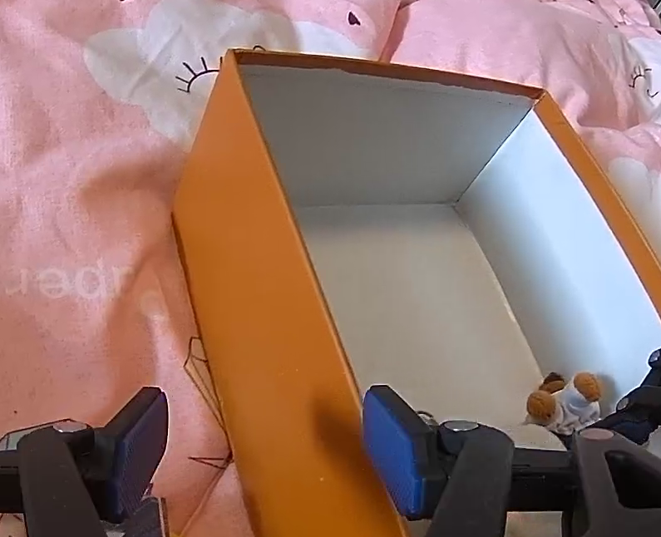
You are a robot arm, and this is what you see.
**What's the depth of the surface at 549,103 in this frame? [m]**
0.363m

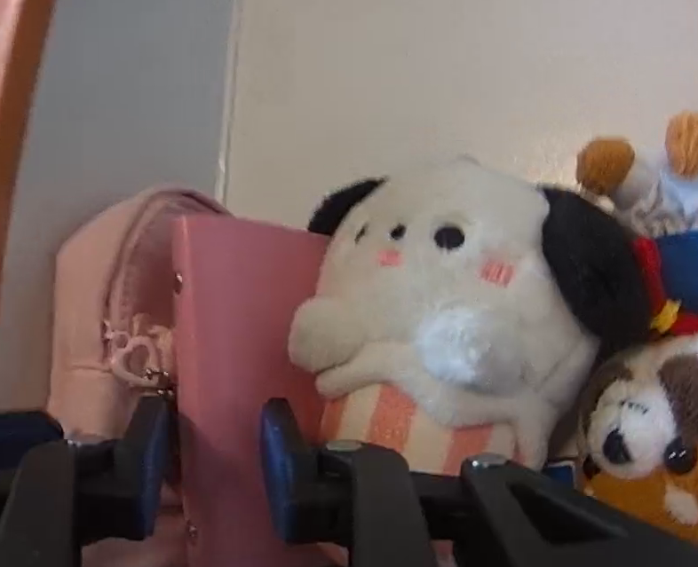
**What's the depth of the surface at 74,386 in this frame? [m]**
0.170m

